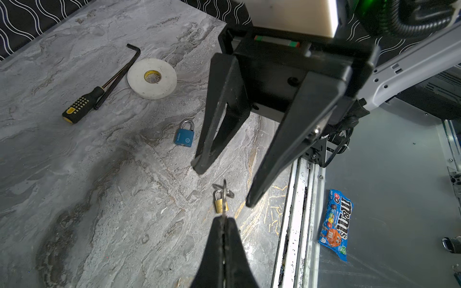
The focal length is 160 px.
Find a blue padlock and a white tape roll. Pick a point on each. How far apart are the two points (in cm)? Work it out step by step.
Blue padlock: pixel (184, 136), depth ≈ 36.8 cm
White tape roll: pixel (151, 78), depth ≈ 42.5 cm
Difference across the image ≈ 17.3 cm
Depth difference = 42.5 − 36.8 = 5.7 cm
Total distance = √(difference across the image² + depth difference²) = √(17.3² + 5.7²) = 18.2 cm
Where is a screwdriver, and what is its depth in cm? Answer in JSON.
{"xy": [82, 105], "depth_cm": 33.8}
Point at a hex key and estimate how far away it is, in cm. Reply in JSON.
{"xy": [133, 58], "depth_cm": 43.5}
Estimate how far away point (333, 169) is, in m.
0.426
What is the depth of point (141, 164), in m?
0.340
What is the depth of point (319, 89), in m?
0.088
